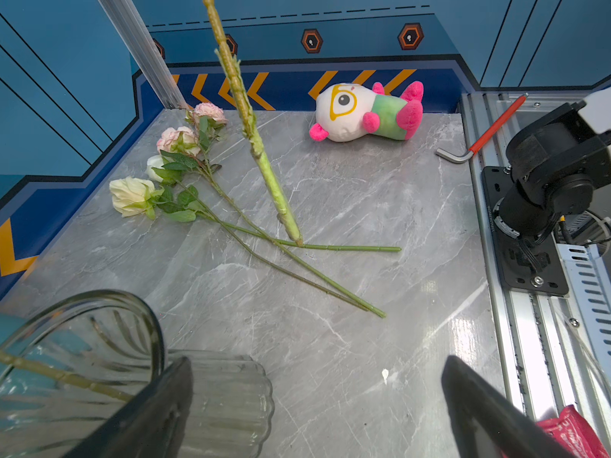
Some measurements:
* **depth to the red-handled hex key at pixel x=501, y=121:** 0.452 m
* **depth to the spot at x=389, y=45:** 0.497 m
* **depth to the plush toy at pixel x=369, y=113:** 0.438 m
* **depth to the spot at x=145, y=420:** 0.068 m
* **depth to the spot at x=295, y=283:** 0.364 m
